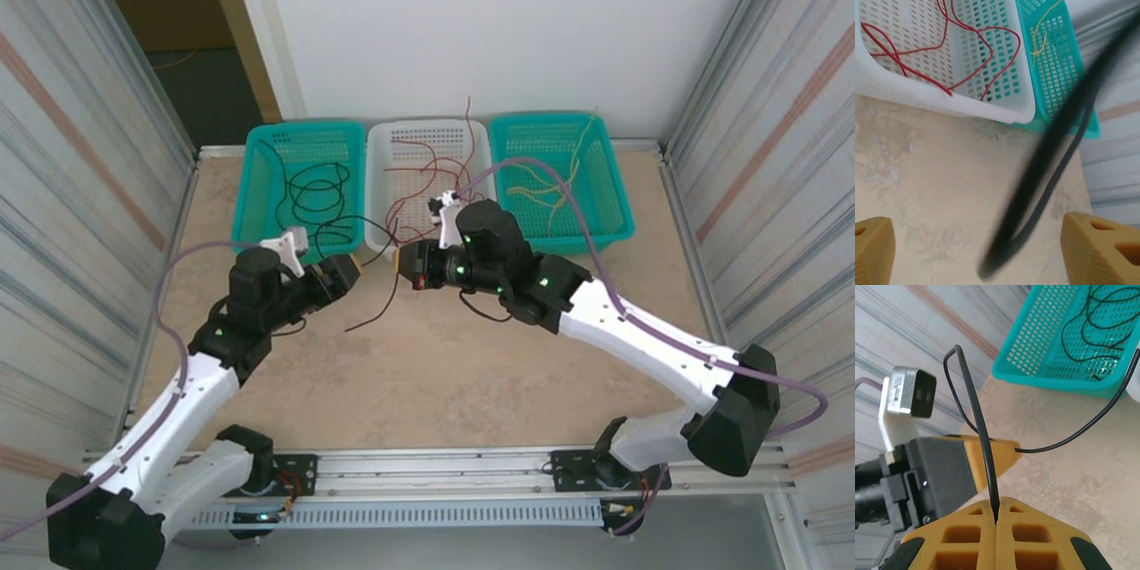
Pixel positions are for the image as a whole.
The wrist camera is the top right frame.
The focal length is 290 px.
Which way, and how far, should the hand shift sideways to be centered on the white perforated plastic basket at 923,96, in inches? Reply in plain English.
It comes to 1.7 inches to the left.
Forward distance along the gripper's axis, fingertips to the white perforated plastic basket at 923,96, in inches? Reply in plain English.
Approx. 6.2 inches.
